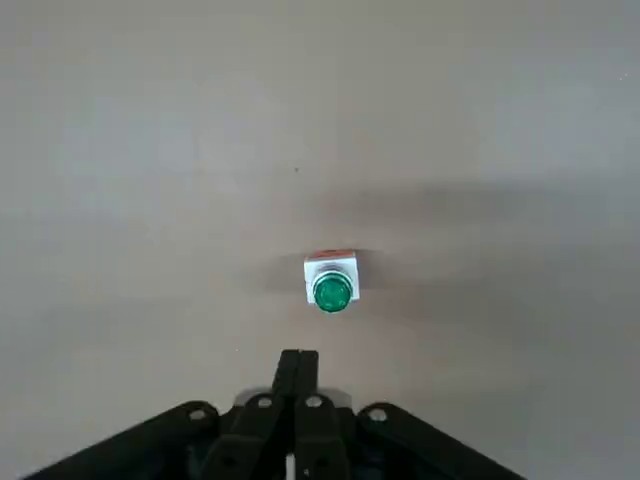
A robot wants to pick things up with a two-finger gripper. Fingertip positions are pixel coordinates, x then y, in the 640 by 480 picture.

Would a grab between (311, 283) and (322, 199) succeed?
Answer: No

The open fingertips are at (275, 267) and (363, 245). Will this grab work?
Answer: No

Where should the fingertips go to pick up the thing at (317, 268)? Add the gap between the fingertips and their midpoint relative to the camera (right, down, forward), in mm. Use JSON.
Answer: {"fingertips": [[327, 237], [333, 322]], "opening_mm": 59, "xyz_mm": [6, 24, 263]}

